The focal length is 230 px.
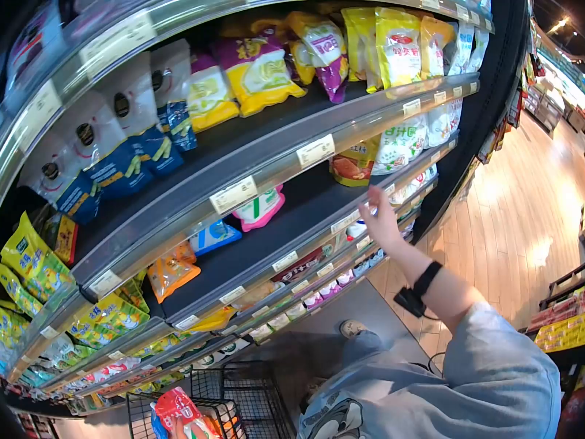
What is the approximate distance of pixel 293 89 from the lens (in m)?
0.38

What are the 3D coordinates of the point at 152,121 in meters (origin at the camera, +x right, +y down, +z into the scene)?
(-0.198, -0.138, 0.250)

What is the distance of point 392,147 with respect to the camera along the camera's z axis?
1.742ft

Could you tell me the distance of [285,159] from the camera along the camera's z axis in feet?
1.05

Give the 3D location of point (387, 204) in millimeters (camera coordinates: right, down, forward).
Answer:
(188, -30, 421)

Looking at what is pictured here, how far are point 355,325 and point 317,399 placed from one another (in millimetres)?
1024

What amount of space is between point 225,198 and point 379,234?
282mm

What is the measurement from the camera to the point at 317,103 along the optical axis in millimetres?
429

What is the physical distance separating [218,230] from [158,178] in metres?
0.24

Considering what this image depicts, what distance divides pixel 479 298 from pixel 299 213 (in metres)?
0.47

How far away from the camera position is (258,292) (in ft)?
2.33

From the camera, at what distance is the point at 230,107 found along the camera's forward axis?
38.6cm

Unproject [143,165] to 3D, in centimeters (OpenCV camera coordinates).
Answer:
(-24.8, -9.0, 30.6)

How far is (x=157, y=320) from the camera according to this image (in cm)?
46.7

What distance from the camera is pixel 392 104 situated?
1.192 ft

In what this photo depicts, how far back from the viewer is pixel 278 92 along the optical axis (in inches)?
14.72
